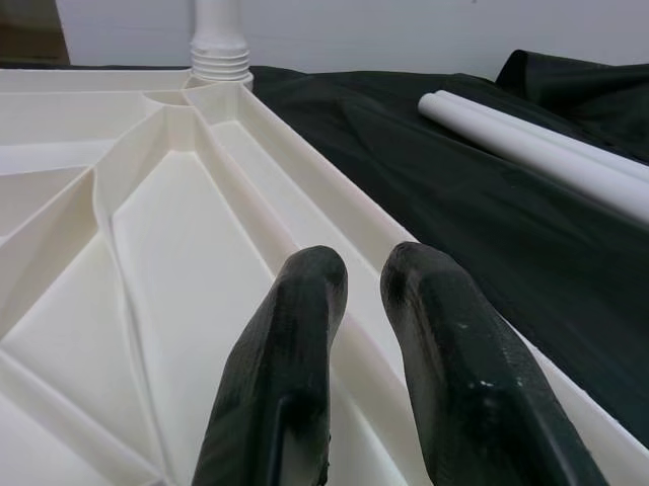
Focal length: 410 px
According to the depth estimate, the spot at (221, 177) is 22.4 centimeters from the camera.
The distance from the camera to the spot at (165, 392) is 11.7 centimeters.
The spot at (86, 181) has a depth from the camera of 17.7 centimeters.
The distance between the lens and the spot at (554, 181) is 31.0 centimeters.
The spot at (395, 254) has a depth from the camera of 9.3 centimeters.
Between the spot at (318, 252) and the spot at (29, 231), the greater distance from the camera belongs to the spot at (29, 231).
